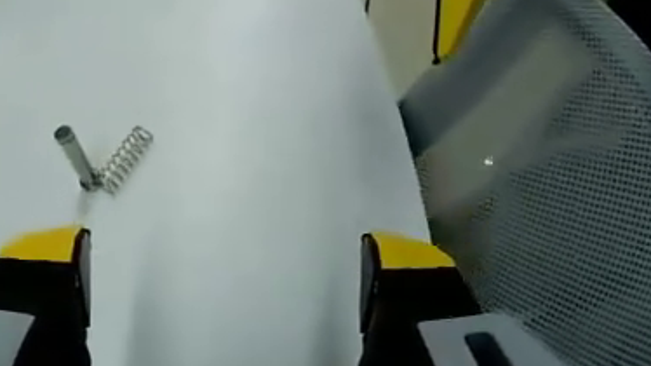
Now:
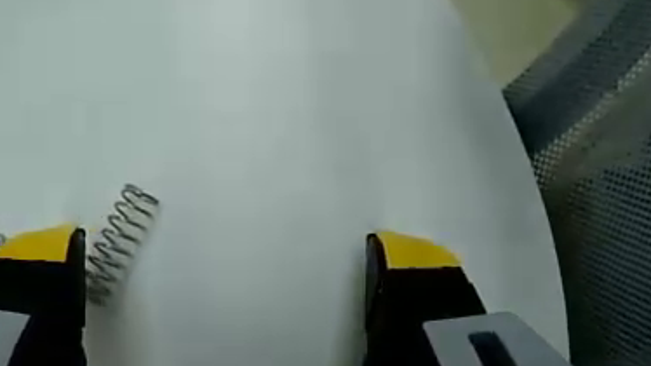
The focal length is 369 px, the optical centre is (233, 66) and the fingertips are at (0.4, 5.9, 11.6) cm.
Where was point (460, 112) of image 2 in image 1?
[364, 128]
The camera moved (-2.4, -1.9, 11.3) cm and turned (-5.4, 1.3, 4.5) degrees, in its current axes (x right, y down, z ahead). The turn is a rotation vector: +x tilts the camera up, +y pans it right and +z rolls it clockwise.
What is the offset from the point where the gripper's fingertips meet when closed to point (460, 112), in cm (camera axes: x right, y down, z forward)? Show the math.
In image 1: (364, 128)
Lens distortion: too large to triangulate
Depth ≈ 16.7 cm
Right of the camera ≈ 12.0 cm
Down from the camera ≈ 2.4 cm
Offset = (right, down, depth) − fingertips = (12.0, 2.4, 16.7) − (0.4, 5.9, 11.6) = (11.6, -3.5, 5.1) cm
Would the fingertips close on that exact spot? no
